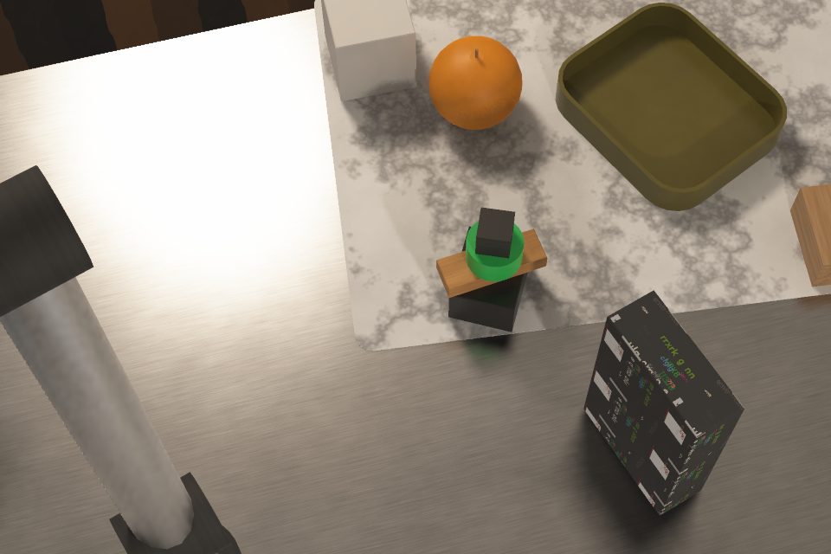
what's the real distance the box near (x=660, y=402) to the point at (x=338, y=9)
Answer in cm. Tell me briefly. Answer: About 45.4 centimeters.
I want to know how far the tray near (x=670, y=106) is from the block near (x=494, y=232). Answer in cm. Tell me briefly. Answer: Best guess: 26.5 centimeters.
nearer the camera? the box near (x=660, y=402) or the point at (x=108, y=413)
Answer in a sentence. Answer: Pretty sure it's the point at (x=108, y=413).
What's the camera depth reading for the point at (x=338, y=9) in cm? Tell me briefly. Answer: Estimated at 115.9 centimeters.
